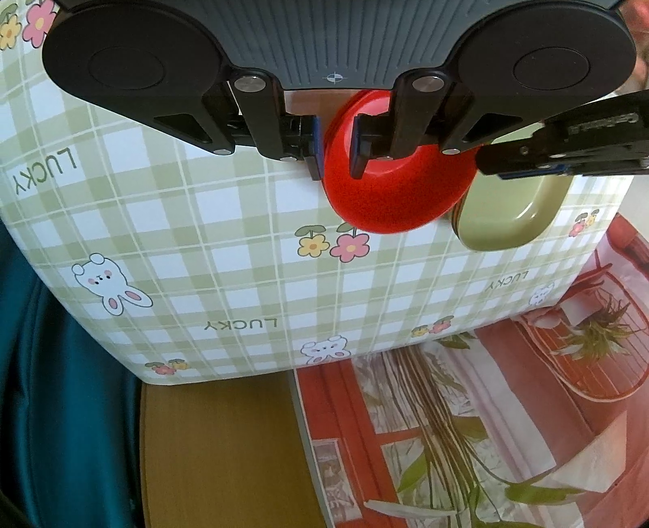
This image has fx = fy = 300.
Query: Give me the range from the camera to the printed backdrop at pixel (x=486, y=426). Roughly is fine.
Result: Approximately 0.43 m.
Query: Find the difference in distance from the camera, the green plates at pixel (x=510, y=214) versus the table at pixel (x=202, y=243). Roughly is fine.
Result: Approximately 0.05 m.
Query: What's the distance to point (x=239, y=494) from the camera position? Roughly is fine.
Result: Approximately 0.35 m.
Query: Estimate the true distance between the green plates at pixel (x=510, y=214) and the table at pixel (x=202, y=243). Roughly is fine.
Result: Approximately 0.34 m.
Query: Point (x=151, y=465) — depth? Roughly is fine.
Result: Approximately 0.34 m.
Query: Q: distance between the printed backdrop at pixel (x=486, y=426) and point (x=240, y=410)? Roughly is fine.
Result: Approximately 0.45 m.
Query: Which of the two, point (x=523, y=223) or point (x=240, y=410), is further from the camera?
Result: Point (x=240, y=410).
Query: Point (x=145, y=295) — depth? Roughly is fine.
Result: Approximately 0.29 m.
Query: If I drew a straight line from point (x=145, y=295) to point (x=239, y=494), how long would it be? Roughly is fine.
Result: Approximately 0.36 m.
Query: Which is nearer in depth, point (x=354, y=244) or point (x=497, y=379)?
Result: Point (x=354, y=244).
